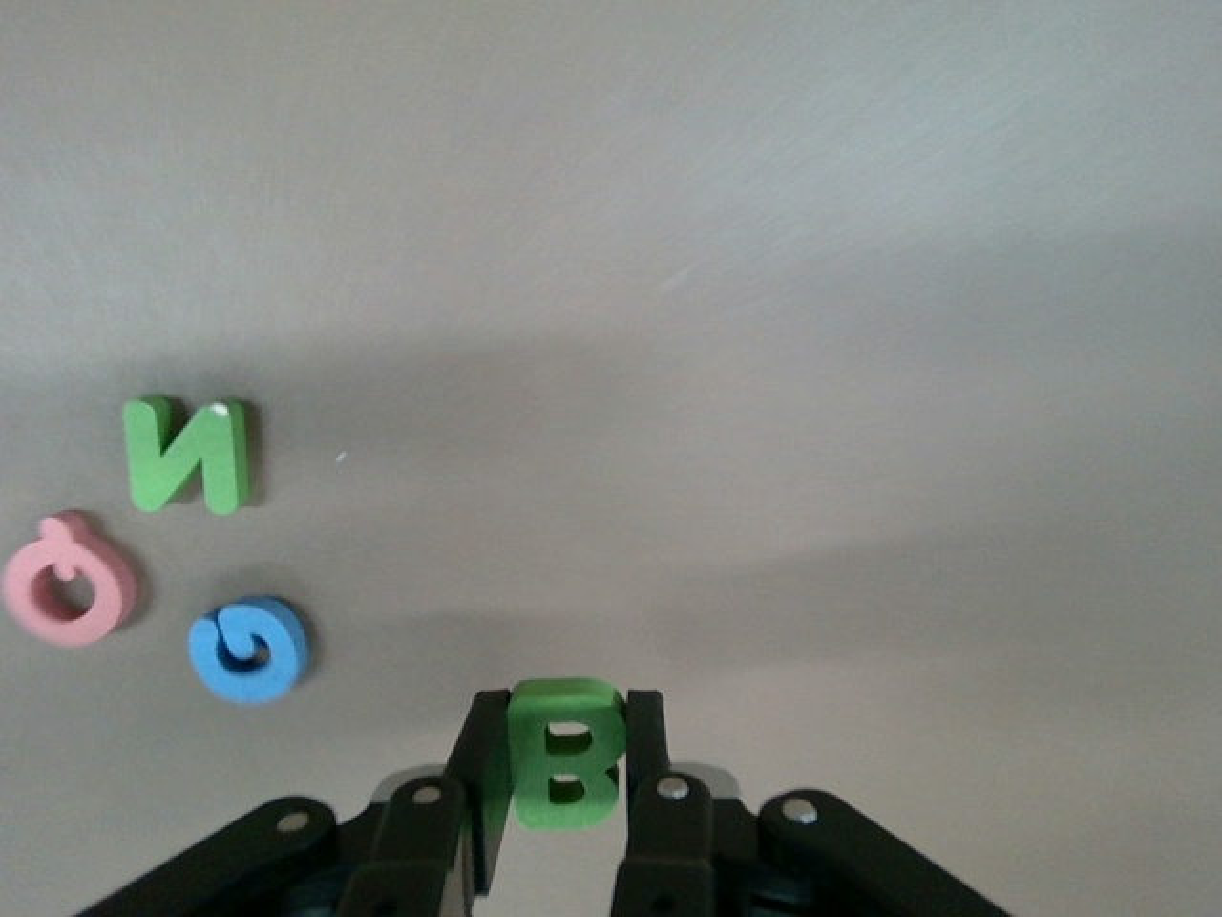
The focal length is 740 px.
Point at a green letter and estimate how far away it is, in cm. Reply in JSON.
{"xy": [210, 444], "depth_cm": 20.0}
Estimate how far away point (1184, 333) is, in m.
0.208
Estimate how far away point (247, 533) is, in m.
0.215
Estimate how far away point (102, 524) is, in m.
0.213
